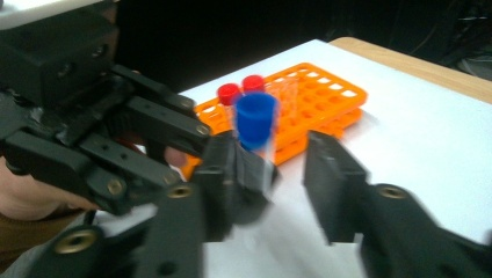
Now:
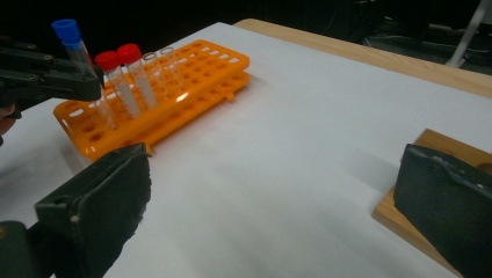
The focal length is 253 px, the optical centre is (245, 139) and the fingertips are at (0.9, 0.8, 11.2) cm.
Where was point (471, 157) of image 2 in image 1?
out of view
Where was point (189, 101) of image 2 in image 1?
[298, 136]
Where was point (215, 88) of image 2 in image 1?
[325, 124]
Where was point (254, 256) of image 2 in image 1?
out of view
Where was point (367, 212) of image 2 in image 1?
out of view
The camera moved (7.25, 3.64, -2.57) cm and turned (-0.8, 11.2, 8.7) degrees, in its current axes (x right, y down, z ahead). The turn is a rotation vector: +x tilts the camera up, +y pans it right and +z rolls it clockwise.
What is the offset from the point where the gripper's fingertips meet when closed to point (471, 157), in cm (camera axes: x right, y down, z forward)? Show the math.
Match in image 1: out of view, so can't triangulate
Depth by eye ≈ 15.5 cm
Right of the camera ≈ 14.1 cm
Down from the camera ≈ 1.1 cm
Offset = (right, down, depth) - fingertips = (14.1, 1.1, 15.5) - (0.9, 0.8, 11.2) = (13.2, 0.3, 4.3) cm
Between the fingers? no
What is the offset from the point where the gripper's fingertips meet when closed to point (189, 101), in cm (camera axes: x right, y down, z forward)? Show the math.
Match in image 1: (298, 136)
Lens distortion: small
Without the rotation = (298, 136) rotated by (0.8, -11.2, -8.7) degrees = (247, 128)
Parallax in x = 247 - 189 = 58 px
Pixels from centre = 247 - 245 = 2 px
Depth = (focal length × move right - pixels from centre × move ahead) / parallax = (253 × 7.25 - 2 × (-2.57)) / 58 = (1834.25 - (-5.14)) / 58 = 1839.39 / 58 = 31.7 cm
Right of the camera = (x - centre x) × depth / focal length = (189 - 245) × 31.7 / 253 = -7.0 cm
Down from the camera = (y - centre y) × depth / focal length = (101 - 139) × 31.7 / 253 = -4.8 cm
Offset = (right, down, depth) - fingertips = (-7.0, -4.8, 31.7) - (0.9, 0.8, 11.2) = (-7.9, -5.6, 20.5) cm
Between the fingers? no
